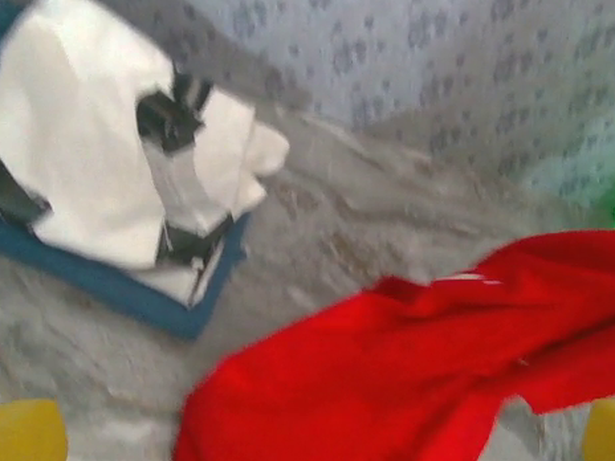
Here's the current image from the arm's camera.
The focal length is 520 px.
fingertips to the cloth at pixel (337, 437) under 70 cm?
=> yes
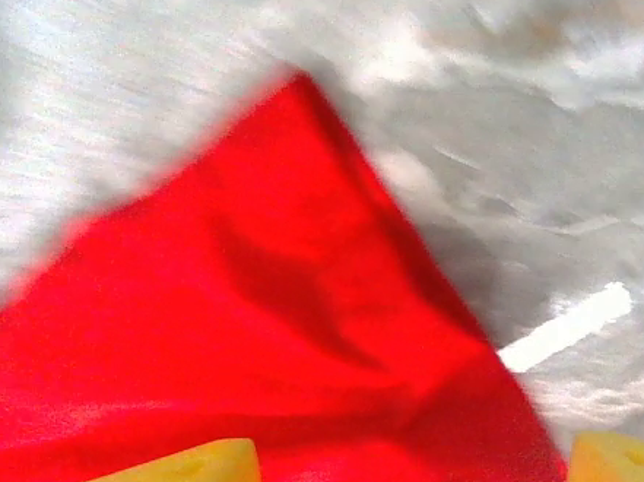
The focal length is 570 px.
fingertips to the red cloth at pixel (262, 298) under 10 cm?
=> yes
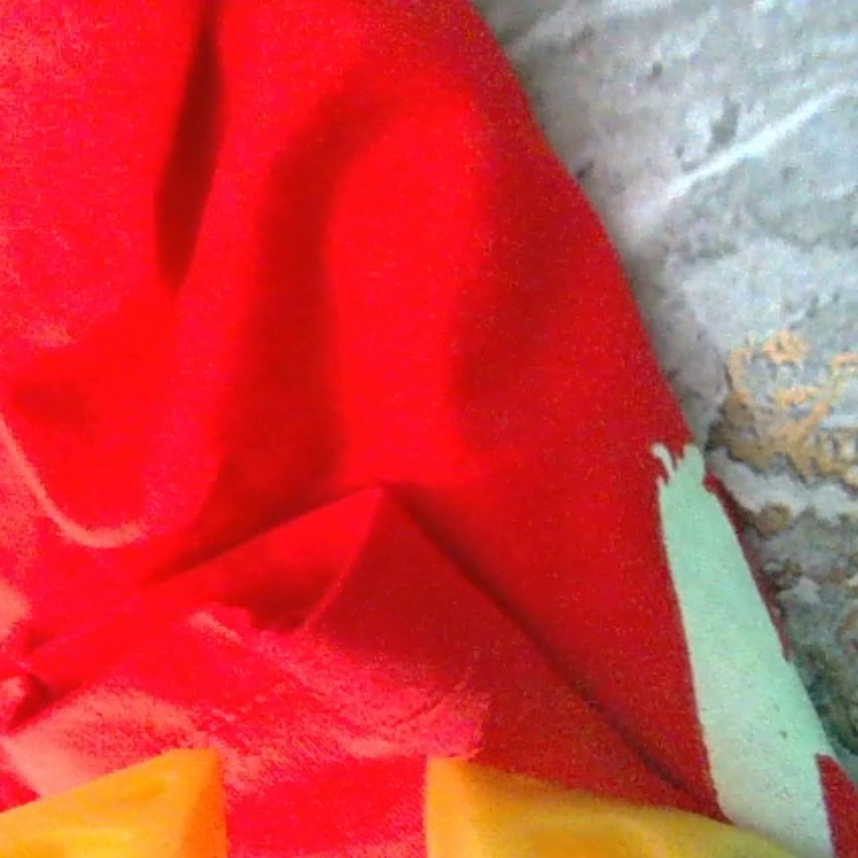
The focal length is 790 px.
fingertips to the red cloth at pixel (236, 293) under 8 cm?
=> yes
